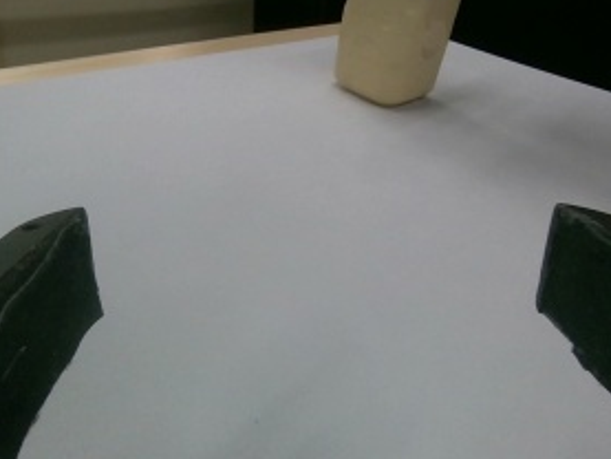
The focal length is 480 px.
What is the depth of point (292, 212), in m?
0.29
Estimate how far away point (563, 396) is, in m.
0.20
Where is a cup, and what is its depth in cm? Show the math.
Position in the image: (398, 31)
Edges: (343, 23), (443, 48)
Size in the image = √((443 − 343)² + (48 − 23)²) = 103 px
Real size ≈ 9.4 cm
Distance from the camera = focal length × real size / size in the image = 480 × 9.4 / 103 = 43.8 cm
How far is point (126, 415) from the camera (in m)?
0.17
